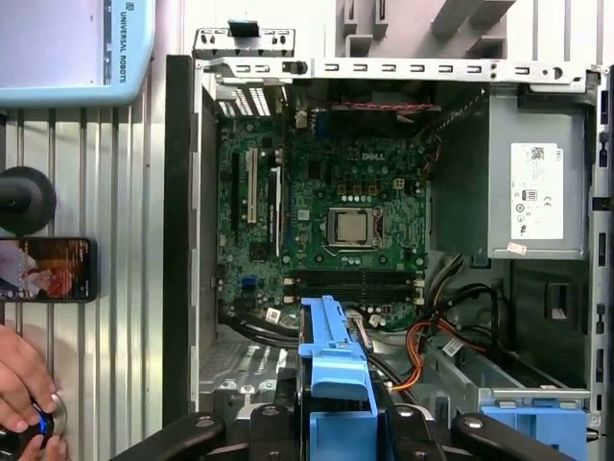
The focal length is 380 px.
> what depth is the phone at (49, 269) at
approximately 45.3 cm
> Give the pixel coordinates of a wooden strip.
wooden strip not found
> Along the viewing direction, how far away is the point at (566, 360)?
approximately 34.5 cm
> What's the depth to the point at (121, 393)?
approximately 46.7 cm
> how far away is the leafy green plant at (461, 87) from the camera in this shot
not in view
